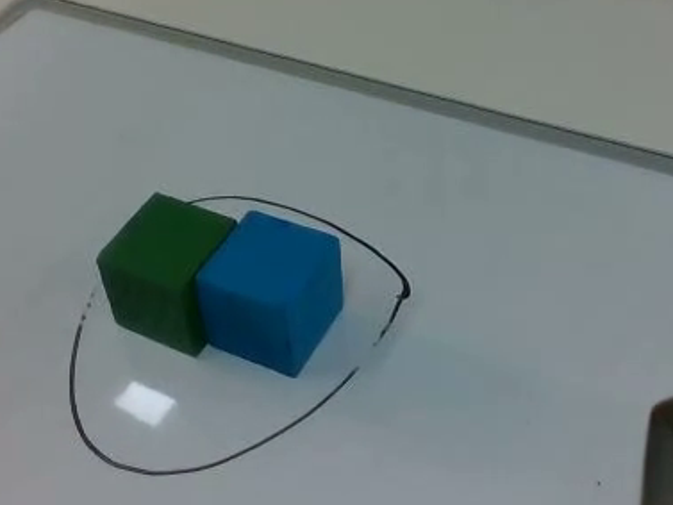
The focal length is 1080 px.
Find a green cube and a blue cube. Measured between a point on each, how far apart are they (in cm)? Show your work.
Green cube: pixel (152, 263), depth ≈ 50.3 cm
Blue cube: pixel (270, 289), depth ≈ 48.5 cm
Gap across the image ≈ 5.6 cm
Depth gap = 50.3 - 48.5 = 1.8 cm
Total distance = √(gap across the image² + depth gap²) = √(5.6² + 1.8²) = 5.9 cm
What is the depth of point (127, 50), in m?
0.73
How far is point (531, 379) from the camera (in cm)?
50.3
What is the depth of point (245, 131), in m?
0.66
